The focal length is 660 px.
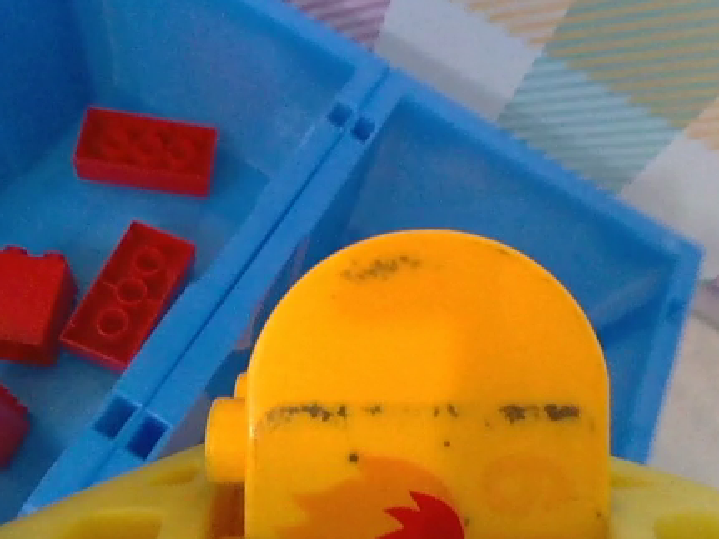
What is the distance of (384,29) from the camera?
382 mm

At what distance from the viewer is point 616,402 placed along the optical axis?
0.810 ft

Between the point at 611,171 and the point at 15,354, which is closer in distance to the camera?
the point at 15,354

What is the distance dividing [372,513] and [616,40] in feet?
1.029

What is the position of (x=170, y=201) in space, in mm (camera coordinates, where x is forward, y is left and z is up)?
(343, 97, 36)

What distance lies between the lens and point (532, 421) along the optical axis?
7.1 centimetres

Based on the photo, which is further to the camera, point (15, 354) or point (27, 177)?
point (27, 177)

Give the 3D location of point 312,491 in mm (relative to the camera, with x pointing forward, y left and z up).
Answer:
(70, 5, -23)

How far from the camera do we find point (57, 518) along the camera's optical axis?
7.3cm

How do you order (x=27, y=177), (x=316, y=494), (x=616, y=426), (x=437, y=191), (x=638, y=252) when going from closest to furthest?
(x=316, y=494) < (x=616, y=426) < (x=638, y=252) < (x=437, y=191) < (x=27, y=177)

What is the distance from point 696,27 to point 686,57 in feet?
0.057

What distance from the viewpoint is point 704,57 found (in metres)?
0.305

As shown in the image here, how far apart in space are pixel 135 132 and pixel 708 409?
1.137 ft

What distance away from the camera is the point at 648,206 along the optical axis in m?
0.395

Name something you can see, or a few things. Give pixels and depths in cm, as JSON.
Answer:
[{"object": "yellow-orange lego", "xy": [422, 451], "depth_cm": 7.0}, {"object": "rounded orange brick", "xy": [422, 401], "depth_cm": 7.1}]

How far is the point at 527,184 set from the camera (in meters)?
0.268

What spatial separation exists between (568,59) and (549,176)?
0.113m

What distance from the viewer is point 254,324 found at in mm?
223
